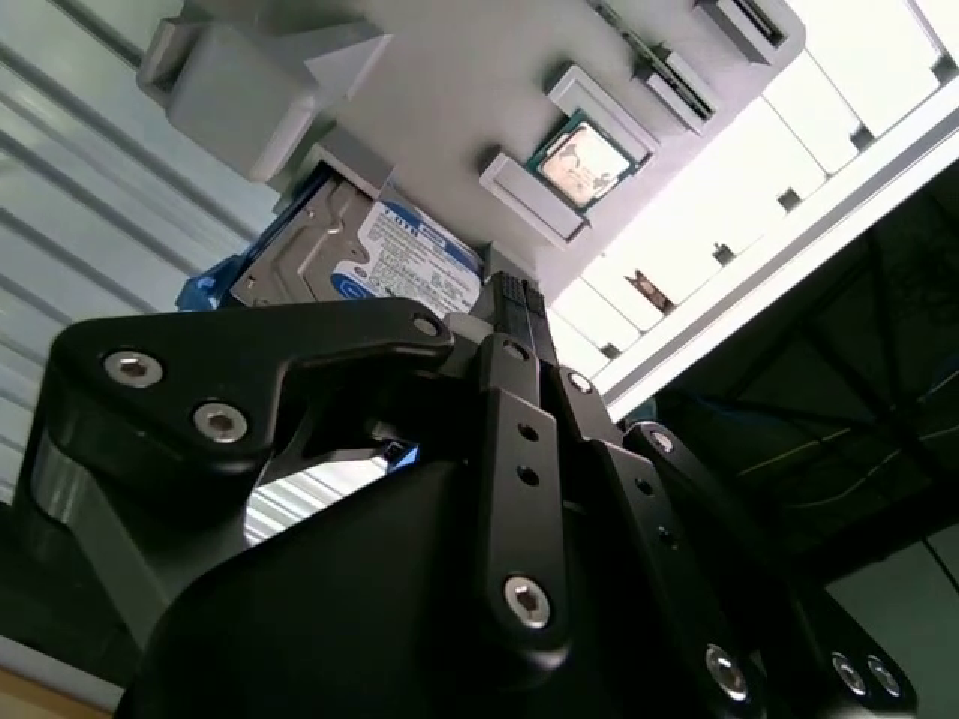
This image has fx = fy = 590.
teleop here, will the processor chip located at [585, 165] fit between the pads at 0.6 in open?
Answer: No
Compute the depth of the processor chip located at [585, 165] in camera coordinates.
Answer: About 27.3 cm
